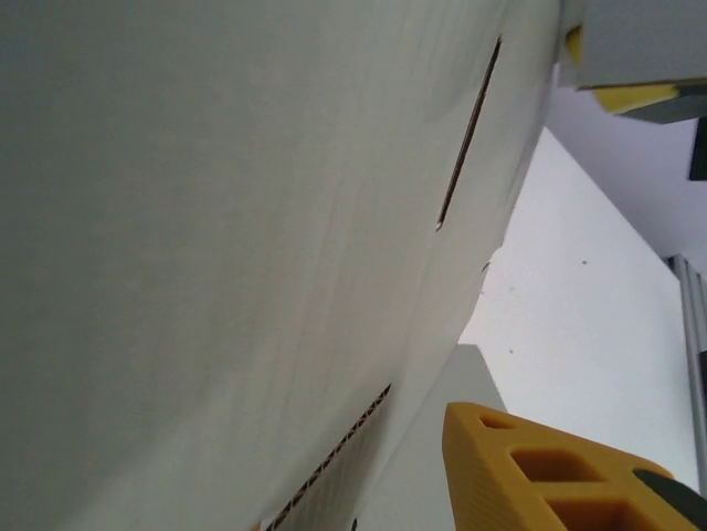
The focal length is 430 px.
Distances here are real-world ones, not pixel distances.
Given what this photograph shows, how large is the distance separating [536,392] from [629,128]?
499 mm

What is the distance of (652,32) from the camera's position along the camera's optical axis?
138 millimetres

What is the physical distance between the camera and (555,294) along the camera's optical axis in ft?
1.25

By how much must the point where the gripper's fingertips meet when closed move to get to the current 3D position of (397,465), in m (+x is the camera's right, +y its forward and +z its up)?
(0.021, 0.115, -0.062)

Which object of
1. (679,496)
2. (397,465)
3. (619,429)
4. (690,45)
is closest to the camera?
(679,496)

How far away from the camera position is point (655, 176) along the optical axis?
2.057ft

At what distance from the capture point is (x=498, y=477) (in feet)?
0.20

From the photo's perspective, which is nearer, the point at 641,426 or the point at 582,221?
the point at 641,426

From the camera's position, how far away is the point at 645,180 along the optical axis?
2.082ft

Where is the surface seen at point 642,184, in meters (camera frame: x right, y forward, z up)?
(0.436, 0.639, 0.121)

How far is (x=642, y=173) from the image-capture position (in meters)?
0.63

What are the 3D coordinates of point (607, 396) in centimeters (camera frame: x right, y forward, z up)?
(20.7, 34.6, -10.5)

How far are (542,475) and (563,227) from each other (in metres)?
0.45

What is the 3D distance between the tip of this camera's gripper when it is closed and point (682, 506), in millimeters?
56

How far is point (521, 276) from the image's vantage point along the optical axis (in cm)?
36.3

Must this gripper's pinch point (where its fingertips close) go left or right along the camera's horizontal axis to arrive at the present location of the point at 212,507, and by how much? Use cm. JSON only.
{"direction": "left", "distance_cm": 2.0}

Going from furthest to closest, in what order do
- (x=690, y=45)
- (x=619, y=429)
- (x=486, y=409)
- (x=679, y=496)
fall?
(x=619, y=429), (x=690, y=45), (x=486, y=409), (x=679, y=496)

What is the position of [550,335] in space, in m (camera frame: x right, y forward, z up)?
(0.160, 0.343, -0.056)

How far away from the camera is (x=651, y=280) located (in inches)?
21.33

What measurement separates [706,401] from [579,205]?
24.3 cm

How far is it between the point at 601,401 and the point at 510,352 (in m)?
0.10

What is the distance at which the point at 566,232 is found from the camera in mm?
460

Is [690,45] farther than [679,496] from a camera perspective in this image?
Yes

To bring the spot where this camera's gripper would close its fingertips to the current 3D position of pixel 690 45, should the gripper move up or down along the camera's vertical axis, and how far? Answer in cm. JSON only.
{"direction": "up", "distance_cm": 10.4}

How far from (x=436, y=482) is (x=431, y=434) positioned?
2.4 cm

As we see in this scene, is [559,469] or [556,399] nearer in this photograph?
[559,469]

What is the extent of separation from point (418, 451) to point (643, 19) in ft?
0.66
